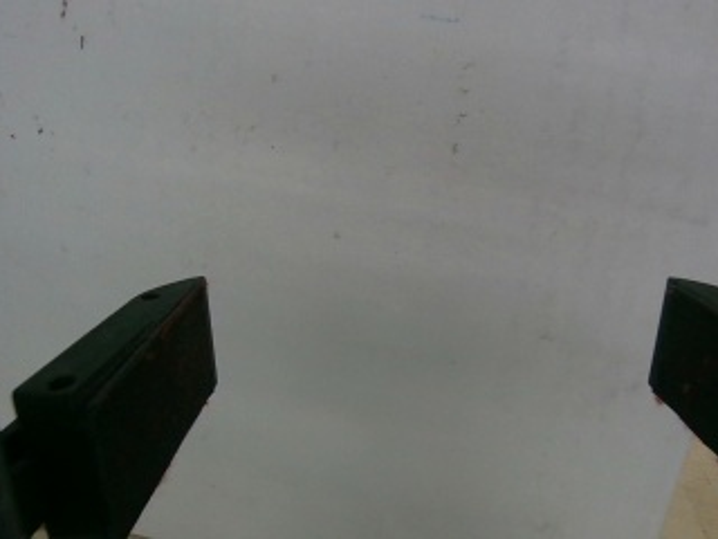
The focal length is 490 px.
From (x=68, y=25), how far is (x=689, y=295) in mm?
242

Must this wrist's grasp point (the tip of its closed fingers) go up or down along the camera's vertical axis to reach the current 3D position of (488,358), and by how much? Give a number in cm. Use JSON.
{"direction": "down", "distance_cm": 3.2}

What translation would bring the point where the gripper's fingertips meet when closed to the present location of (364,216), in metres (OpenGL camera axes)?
(-0.012, 0.029, -0.094)

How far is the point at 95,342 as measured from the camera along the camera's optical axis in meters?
0.07

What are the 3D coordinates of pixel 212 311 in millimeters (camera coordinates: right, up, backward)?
(-67, -19, -227)

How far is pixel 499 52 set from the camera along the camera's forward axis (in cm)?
18.3

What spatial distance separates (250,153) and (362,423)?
131 millimetres

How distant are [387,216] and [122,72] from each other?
0.13 meters

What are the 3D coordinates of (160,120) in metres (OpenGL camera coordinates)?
(-0.084, 0.063, -0.211)

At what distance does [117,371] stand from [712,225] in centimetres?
20.9

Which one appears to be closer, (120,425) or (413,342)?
(120,425)

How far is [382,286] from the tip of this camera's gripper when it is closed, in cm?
9.9

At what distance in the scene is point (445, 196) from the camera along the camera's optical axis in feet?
0.65

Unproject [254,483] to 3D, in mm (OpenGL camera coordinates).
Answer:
(-51, -107, -245)

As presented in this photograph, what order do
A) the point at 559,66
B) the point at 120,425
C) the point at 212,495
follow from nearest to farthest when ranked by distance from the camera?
the point at 120,425 < the point at 559,66 < the point at 212,495

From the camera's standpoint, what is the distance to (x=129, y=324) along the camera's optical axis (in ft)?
0.24

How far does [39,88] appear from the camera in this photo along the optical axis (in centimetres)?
21.7

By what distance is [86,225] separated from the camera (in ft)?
0.75

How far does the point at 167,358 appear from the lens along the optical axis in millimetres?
74

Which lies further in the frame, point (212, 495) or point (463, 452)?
point (212, 495)

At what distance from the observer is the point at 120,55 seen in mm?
208

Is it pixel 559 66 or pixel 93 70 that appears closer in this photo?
pixel 559 66

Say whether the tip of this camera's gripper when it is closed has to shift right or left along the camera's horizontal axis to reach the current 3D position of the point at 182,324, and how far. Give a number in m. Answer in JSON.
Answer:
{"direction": "left", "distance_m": 0.043}

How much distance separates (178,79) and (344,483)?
19.7cm

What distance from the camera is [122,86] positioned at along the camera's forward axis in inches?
8.29

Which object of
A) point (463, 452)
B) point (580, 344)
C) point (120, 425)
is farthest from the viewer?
point (463, 452)

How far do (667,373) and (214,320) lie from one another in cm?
18.7
